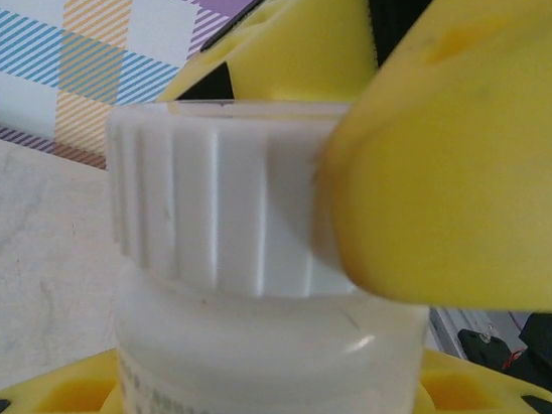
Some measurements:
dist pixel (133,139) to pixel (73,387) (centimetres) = 4.7
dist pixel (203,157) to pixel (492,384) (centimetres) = 6.3
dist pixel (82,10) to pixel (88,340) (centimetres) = 44.6
